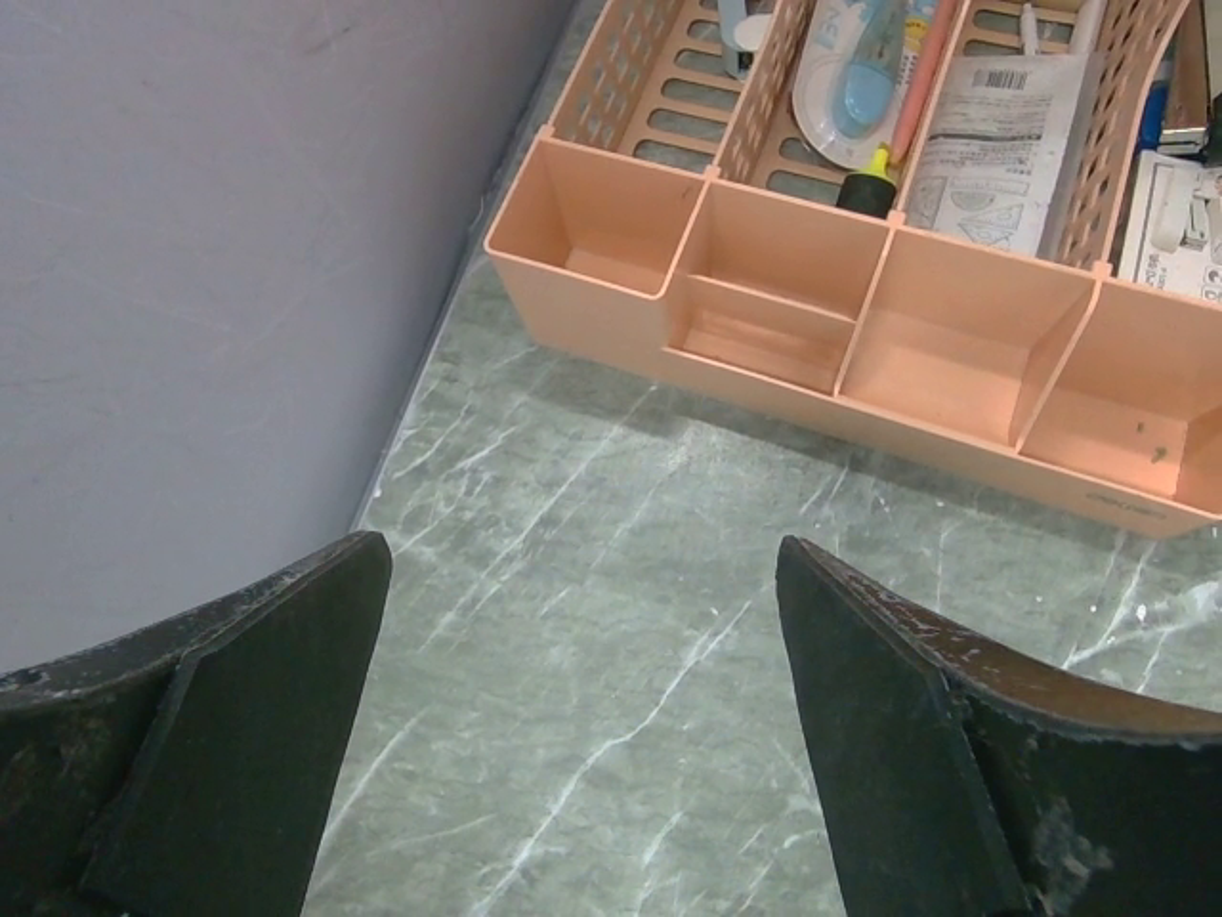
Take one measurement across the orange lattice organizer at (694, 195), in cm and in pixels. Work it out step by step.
Physical span ≈ 24.8 cm
Edges: (497, 268), (1112, 268)
Span in pixels = 1112 − 497 = 615 px
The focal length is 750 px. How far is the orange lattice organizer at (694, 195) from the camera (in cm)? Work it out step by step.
Distance from the camera = focal length × physical span ÷ span in pixels = 750 × 24.8 ÷ 615 = 30.2 cm
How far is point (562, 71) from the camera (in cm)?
47.1
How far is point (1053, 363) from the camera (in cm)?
30.3
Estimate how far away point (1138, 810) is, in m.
0.045
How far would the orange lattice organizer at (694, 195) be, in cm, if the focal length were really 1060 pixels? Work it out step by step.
Distance from the camera = focal length × physical span ÷ span in pixels = 1060 × 24.8 ÷ 615 = 42.7 cm
